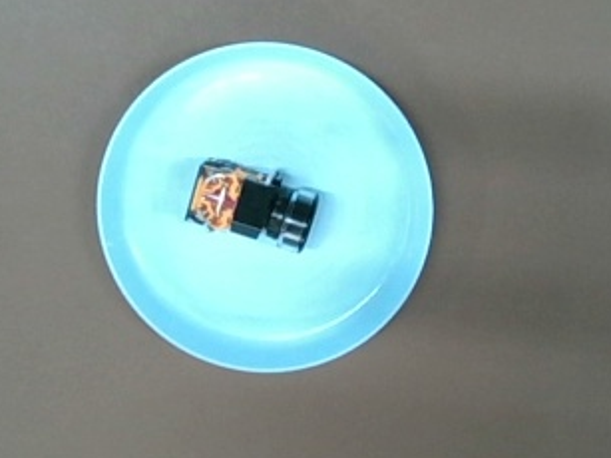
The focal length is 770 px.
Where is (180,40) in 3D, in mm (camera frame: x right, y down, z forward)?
(-68, -102, 424)

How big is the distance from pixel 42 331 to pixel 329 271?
177 millimetres

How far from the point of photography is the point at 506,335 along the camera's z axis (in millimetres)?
457

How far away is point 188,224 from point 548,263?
209 mm

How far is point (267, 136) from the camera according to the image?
0.428m

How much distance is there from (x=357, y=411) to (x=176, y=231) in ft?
0.509

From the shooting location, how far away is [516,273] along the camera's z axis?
0.448 m

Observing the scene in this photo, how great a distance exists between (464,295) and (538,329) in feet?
0.162

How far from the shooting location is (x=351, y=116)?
1.385 ft

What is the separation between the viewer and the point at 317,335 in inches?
17.76

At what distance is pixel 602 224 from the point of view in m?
0.440

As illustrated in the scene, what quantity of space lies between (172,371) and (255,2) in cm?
22.0

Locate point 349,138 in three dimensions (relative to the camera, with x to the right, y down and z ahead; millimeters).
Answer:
(24, -49, 426)

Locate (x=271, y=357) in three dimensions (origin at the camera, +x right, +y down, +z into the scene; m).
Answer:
(-0.020, 0.075, 0.450)

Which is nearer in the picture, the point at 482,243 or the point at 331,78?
the point at 331,78

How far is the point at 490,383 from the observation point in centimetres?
46.4

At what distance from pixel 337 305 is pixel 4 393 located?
0.700 feet

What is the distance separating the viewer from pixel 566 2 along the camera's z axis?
414mm

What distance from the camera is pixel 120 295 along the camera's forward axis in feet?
1.502
